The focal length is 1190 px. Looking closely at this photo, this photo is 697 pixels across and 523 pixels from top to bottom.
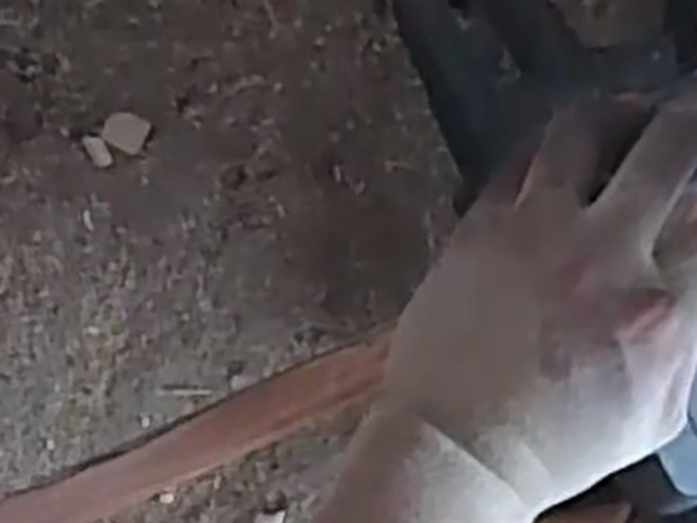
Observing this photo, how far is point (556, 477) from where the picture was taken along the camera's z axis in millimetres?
400

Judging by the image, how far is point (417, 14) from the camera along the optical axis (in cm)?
54.2

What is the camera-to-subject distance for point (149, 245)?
549mm

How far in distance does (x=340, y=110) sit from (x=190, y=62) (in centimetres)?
7.2

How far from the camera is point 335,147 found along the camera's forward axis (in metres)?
0.553

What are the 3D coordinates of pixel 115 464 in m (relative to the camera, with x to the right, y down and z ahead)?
(-0.089, 0.077, 0.445)

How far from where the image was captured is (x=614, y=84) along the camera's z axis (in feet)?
1.716

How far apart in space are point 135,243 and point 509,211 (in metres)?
0.205

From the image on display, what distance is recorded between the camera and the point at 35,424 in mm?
538

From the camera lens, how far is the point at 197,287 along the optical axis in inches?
21.53

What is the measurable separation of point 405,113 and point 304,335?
0.354ft

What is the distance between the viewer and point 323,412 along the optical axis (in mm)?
456

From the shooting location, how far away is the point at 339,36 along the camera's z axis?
555 mm

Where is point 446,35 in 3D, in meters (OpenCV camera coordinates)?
(0.039, -0.094, 0.532)

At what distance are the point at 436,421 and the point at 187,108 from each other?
22.0 cm

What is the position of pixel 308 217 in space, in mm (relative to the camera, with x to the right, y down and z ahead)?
(-20, -19, 550)

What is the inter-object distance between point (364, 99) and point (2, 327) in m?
0.196
